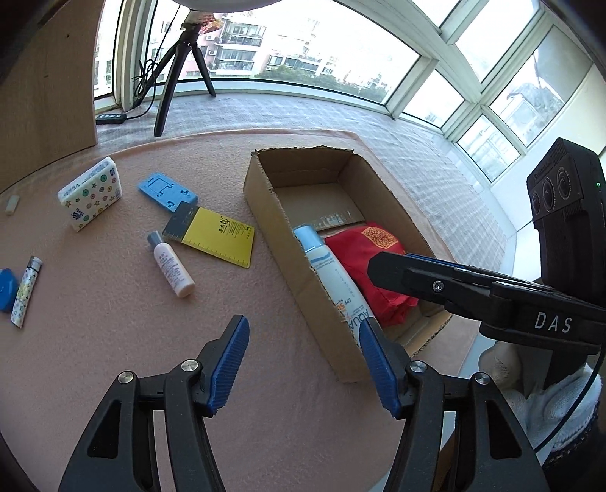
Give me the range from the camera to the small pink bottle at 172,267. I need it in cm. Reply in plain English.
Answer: 18.4 cm from the camera.
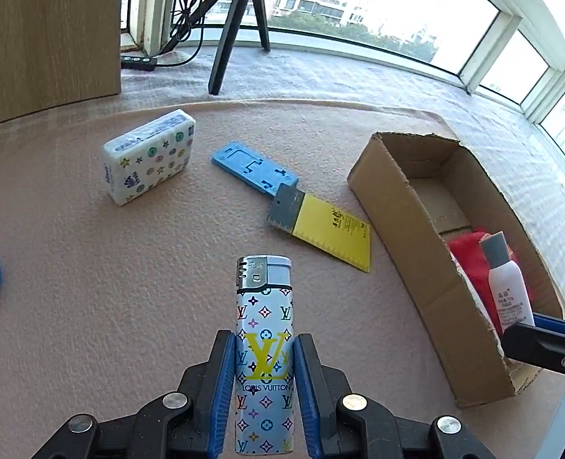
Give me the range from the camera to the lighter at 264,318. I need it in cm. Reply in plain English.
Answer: 11.4 cm from the camera.
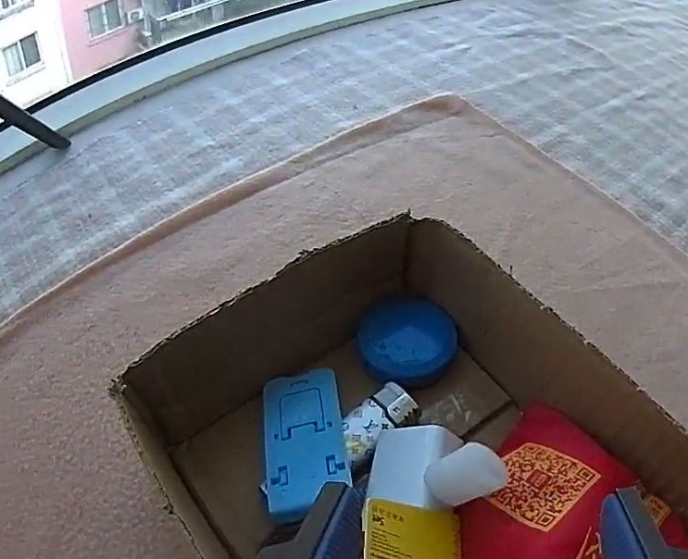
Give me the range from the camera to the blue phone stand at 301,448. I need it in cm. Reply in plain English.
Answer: 23.9 cm from the camera.
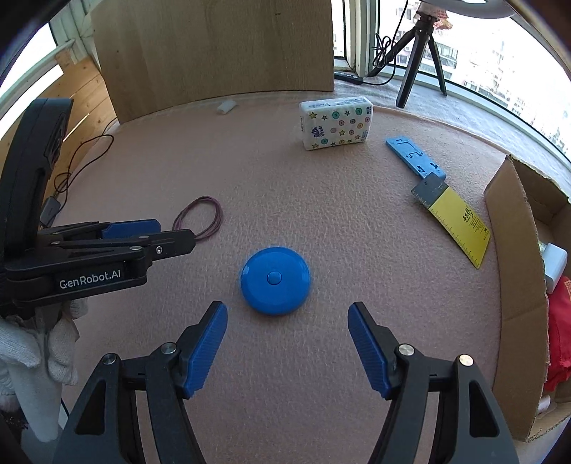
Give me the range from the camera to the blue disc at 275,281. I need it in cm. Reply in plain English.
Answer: 15.0 cm from the camera.
